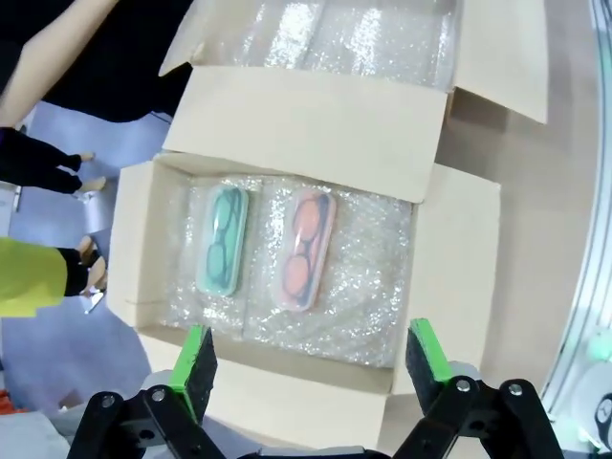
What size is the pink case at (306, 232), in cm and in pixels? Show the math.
Physical size: about 16.8 cm
Endpoints: (289, 308), (317, 190)
Size in pixels = sqrt((317 - 289)^2 + (308 - 190)^2) = 121 px
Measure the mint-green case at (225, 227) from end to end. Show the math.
Physical size: about 16.1 cm
Endpoints: (214, 293), (232, 187)
Size in pixels = sqrt((232 - 214)^2 + (293 - 187)^2) = 108 px
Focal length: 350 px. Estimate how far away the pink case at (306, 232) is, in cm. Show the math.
Distance from the camera = focal length * physical size / size in pixels = 350 * 16.8 / 121 = 48.6 cm
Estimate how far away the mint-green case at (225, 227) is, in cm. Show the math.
Distance from the camera = focal length * physical size / size in pixels = 350 * 16.1 / 108 = 52.2 cm
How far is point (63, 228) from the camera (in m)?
1.900
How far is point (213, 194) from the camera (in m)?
0.510
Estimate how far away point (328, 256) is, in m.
0.468
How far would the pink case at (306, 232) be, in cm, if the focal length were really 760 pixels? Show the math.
Distance from the camera = focal length * physical size / size in pixels = 760 * 16.8 / 121 = 105.5 cm
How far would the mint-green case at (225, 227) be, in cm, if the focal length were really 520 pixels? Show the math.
Distance from the camera = focal length * physical size / size in pixels = 520 * 16.1 / 108 = 77.5 cm
